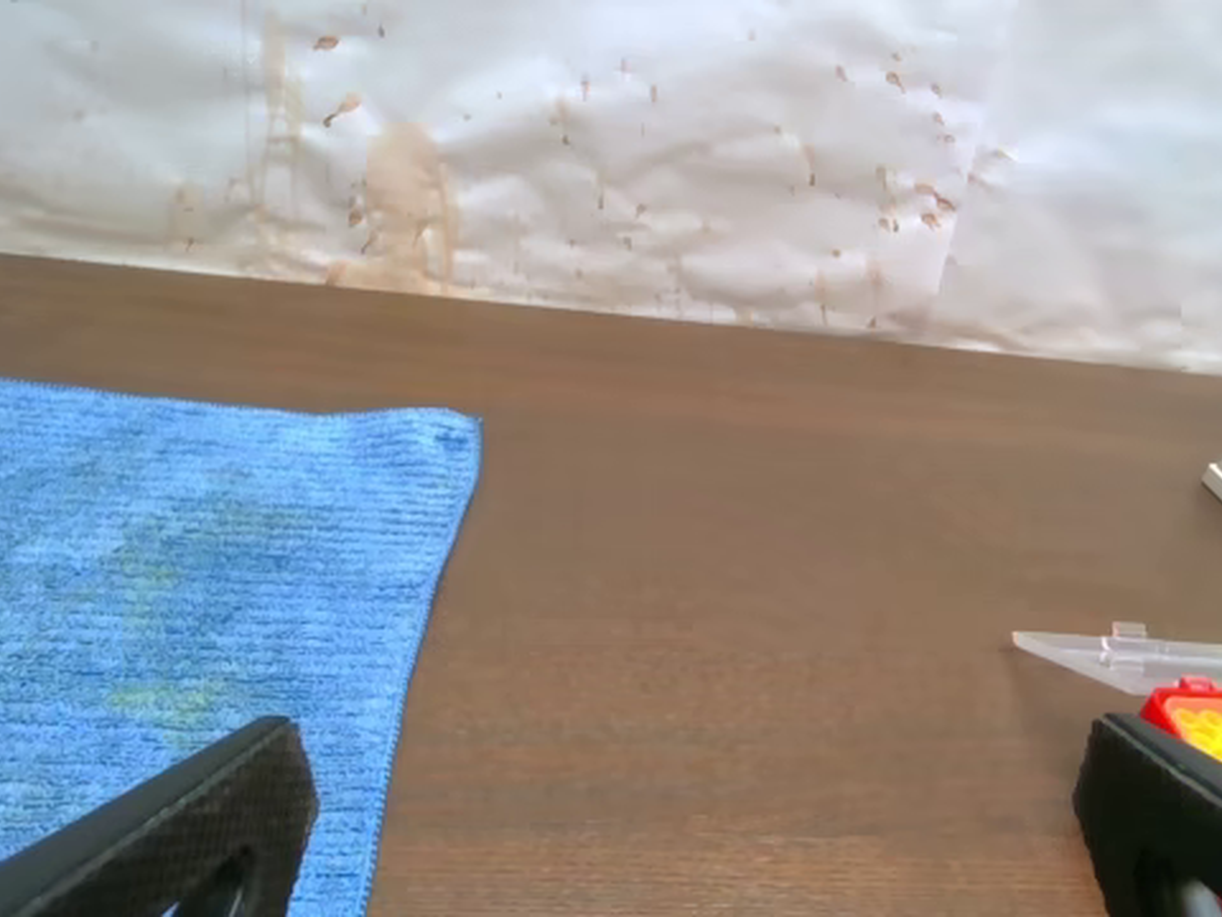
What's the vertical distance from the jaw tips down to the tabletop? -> I'd estimate 16.5 centimeters.
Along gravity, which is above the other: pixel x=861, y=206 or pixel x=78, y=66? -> It's pixel x=78, y=66.
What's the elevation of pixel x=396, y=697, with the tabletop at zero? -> It's 0.0 centimeters up.
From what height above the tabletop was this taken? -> The camera is at 24.7 centimeters.
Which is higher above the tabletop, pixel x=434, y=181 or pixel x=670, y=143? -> It's pixel x=670, y=143.
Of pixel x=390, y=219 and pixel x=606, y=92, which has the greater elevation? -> It's pixel x=606, y=92.
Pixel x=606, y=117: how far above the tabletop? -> Its height is 13.2 centimeters.
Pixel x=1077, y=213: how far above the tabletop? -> It's 11.0 centimeters up.
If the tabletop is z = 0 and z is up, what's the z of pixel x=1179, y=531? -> Its height is 0.0 centimeters.
